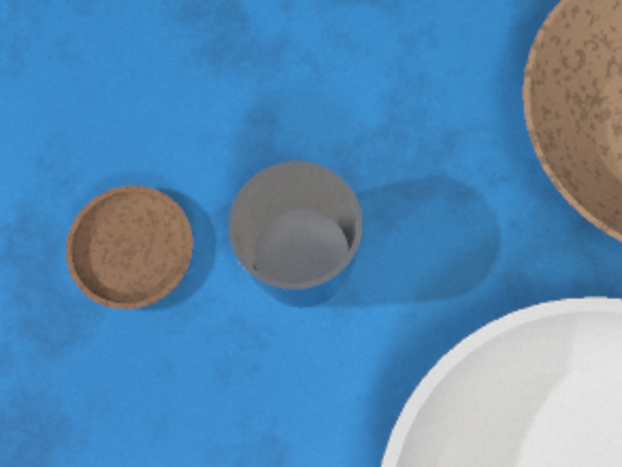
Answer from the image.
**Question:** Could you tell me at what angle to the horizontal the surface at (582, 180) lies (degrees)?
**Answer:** 42

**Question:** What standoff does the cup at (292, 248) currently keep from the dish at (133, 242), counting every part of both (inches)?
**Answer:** 0.9

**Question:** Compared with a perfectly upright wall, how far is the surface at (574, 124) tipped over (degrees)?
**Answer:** 50

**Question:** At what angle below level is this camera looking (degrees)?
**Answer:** 73

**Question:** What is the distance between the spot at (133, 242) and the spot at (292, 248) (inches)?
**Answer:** 2.5

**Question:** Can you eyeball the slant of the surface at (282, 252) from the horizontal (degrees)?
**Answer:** 0

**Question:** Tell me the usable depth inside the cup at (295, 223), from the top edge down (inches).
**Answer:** 1.5

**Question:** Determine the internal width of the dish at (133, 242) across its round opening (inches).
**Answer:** 1.8

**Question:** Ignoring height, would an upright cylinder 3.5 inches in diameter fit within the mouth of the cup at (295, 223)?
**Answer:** nope

